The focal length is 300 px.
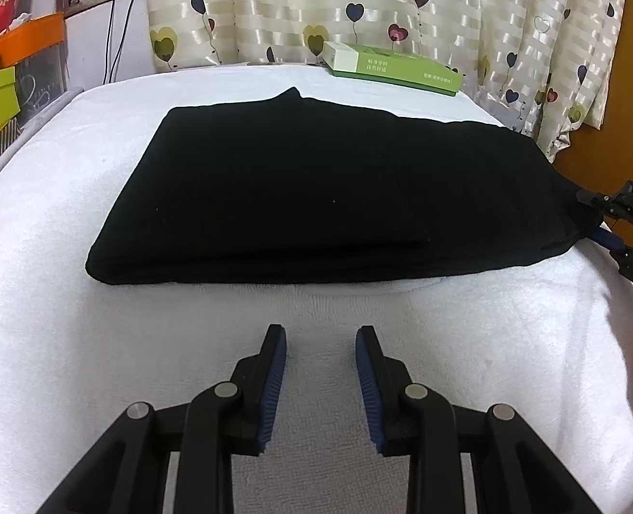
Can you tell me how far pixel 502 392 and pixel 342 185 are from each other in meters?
0.15

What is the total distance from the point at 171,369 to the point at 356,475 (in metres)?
0.09

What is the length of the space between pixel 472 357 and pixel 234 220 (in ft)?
0.46

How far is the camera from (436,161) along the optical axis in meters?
0.22

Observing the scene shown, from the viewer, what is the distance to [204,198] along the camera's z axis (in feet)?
0.52

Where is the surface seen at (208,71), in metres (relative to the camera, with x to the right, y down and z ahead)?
(-0.178, -0.303, 0.392)

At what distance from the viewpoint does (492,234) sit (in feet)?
0.56

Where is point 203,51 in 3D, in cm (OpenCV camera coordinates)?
(-21.2, -38.4, 42.4)

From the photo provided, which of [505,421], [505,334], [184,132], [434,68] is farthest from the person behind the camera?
[434,68]

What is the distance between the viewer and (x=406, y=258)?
0.15 meters

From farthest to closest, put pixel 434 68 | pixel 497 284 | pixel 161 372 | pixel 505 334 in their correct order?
1. pixel 434 68
2. pixel 497 284
3. pixel 505 334
4. pixel 161 372

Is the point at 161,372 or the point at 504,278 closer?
the point at 161,372

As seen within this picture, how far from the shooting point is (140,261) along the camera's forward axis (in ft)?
0.43

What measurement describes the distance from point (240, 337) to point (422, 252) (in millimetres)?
104

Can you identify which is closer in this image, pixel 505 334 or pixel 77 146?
pixel 505 334

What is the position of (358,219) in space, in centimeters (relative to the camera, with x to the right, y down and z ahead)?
(2.3, -2.1, 16.0)

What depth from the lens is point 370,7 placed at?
44.7cm

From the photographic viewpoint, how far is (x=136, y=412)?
0.209 feet

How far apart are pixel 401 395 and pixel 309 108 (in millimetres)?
255

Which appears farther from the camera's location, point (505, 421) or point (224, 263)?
point (224, 263)

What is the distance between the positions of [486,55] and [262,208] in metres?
0.78

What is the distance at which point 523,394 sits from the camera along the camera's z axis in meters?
0.11

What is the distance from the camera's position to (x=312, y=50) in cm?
53.3
